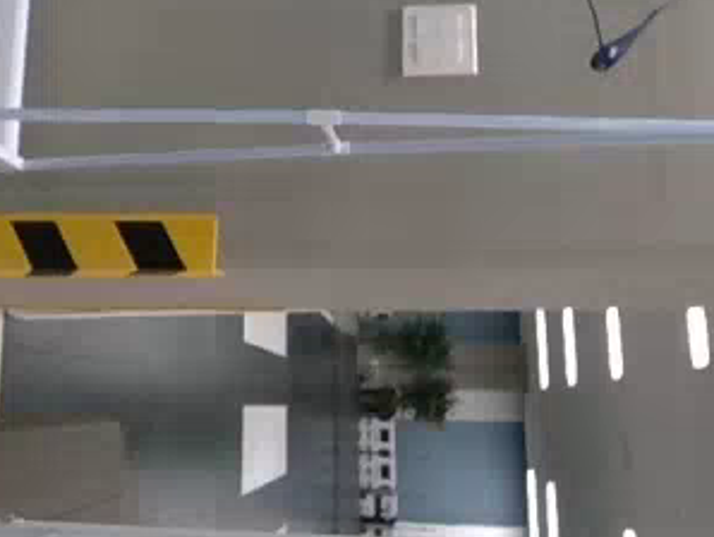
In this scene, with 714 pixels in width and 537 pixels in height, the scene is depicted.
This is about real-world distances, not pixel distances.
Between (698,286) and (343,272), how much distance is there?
68.7cm

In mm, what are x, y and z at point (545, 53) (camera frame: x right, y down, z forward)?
(297, -343, 1529)

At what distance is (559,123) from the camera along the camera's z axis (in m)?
1.25

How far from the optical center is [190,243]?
152.6 centimetres

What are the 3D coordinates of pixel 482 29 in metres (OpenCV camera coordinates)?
(0.203, -0.388, 1.542)

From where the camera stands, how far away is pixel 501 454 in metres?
12.68

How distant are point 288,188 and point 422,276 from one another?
301mm

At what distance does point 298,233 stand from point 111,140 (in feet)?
1.19

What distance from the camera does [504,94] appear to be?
4.995 ft

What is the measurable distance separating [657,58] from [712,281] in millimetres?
456

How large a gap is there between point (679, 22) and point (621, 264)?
1.287 feet

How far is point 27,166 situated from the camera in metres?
1.49

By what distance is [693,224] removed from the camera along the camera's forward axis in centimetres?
146.8

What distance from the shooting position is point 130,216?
5.045ft

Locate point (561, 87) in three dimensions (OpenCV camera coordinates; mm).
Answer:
(318, -286, 1517)

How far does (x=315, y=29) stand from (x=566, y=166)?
0.46 metres

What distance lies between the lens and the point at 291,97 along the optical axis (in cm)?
155.4

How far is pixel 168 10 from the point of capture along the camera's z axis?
159.3cm
